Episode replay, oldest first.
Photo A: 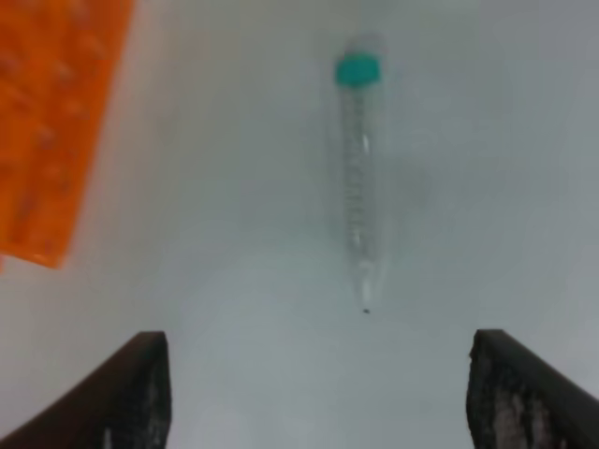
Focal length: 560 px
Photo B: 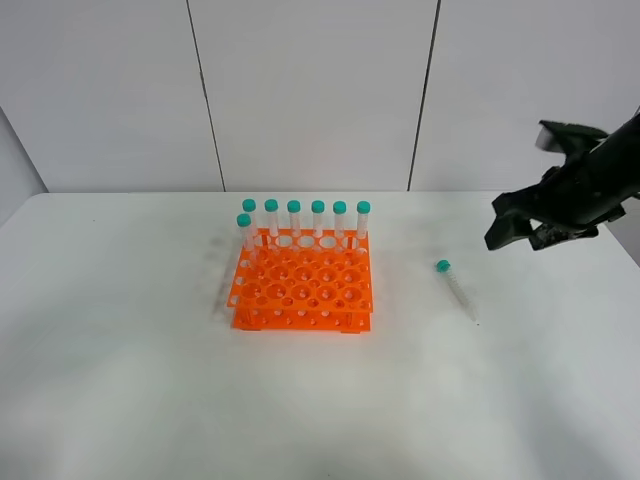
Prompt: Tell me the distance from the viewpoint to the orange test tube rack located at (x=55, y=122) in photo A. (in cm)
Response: The estimated depth of the orange test tube rack located at (x=55, y=122) in photo A from the camera is 27.1 centimeters.

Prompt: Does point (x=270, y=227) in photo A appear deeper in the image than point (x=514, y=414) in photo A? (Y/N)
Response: Y

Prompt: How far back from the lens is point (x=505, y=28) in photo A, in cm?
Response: From the lens, point (x=505, y=28) in photo A is about 26.4 centimeters away.

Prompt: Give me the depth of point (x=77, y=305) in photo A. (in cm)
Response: Point (x=77, y=305) in photo A is at a depth of 30.5 centimeters.

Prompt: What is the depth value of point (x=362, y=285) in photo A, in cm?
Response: Looking through the camera, point (x=362, y=285) in photo A is about 27.5 centimeters away.

